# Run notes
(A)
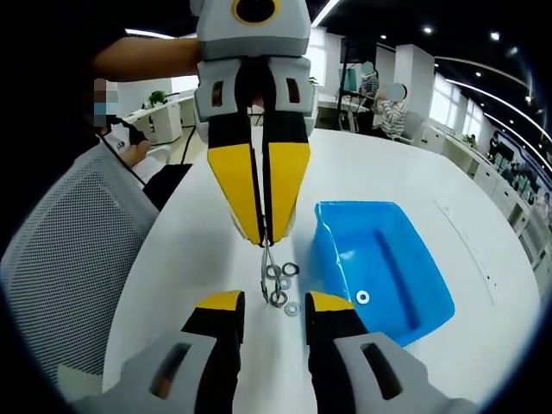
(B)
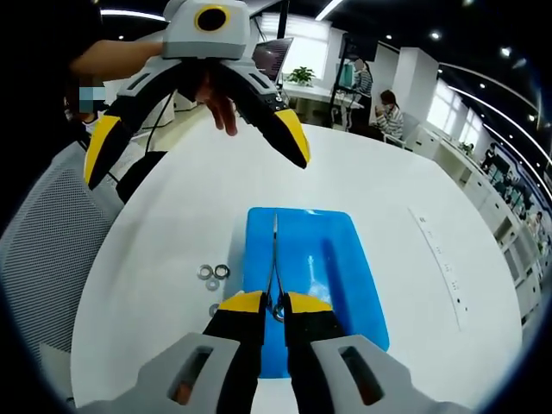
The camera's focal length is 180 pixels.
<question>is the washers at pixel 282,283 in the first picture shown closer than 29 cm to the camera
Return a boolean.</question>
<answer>true</answer>
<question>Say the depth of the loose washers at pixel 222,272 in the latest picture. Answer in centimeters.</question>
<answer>19.6 cm</answer>
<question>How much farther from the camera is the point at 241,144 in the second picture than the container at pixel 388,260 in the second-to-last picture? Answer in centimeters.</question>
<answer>23.9 cm</answer>
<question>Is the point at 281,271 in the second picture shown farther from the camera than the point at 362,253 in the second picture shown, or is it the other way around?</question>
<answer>the point at 281,271 in the second picture shown</answer>
